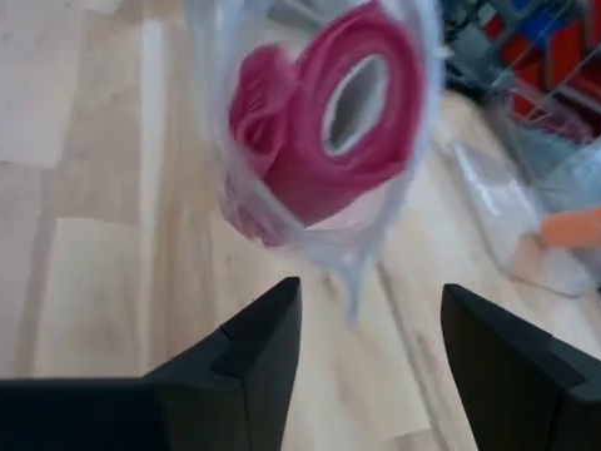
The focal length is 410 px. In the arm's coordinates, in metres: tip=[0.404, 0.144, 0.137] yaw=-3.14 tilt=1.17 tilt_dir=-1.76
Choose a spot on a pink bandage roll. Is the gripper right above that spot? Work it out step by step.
Pink bandage roll: pixel (308, 119)
Spot straight below the gripper: (235, 444)
Error right in the image ≈ -0.034 m, ignoring height (the point only appears right of the landing spot because of the viewpoint)
Error up in the image ≈ 0.018 m
Image right, in the arm's axes = (cos(yaw), sin(yaw)) = (cos(-3.14), sin(-3.14)) = (-1.000, -0.002)
Image up, in the arm's axes = (-sin(yaw), cos(yaw)) = (0.002, -1.000)
Move = error right · image right + error up · image up = -0.034 · (-1.000, -0.002) + 0.018 · (0.002, -1.000) = (0.034, -0.018) m
Goal = tip + move = (0.404, 0.144) + (0.034, -0.018) = (0.438, 0.126) m
Length of the move = √(0.034² + (-0.018)²) = 0.038 m
Lined up (within 0.02 m)? 0.038 ≥ 0.02, so no
